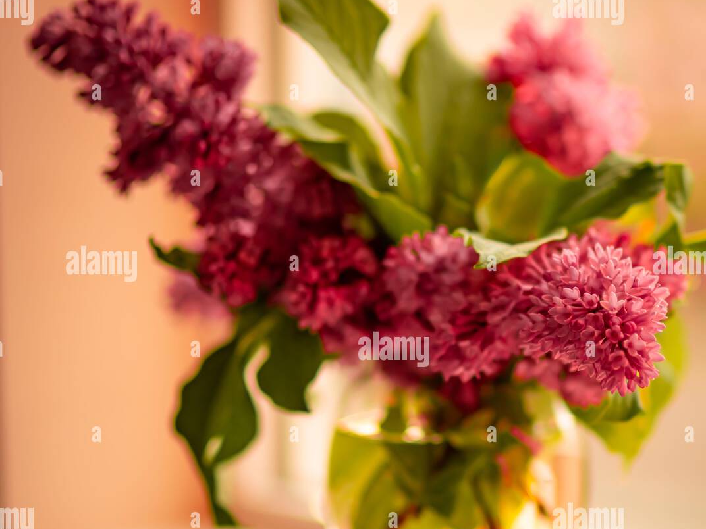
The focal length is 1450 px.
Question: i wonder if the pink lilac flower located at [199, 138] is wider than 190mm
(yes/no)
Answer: No.

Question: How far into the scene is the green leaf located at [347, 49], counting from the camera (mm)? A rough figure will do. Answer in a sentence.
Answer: In this image, the depth of the green leaf located at [347, 49] is roughly 711mm.

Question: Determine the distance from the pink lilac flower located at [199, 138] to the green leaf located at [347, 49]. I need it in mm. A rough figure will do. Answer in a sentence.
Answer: A string stretched from the pink lilac flower located at [199, 138] to the green leaf located at [347, 49] would measure 88mm.

